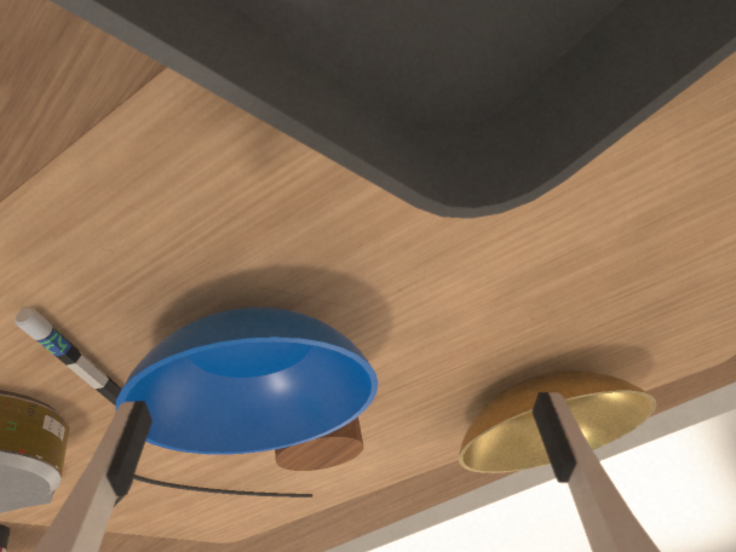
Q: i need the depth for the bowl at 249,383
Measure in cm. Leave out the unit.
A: 27.3
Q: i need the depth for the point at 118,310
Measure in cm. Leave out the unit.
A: 21.6
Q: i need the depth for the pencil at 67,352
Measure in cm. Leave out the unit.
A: 22.1
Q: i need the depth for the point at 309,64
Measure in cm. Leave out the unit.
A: 14.0
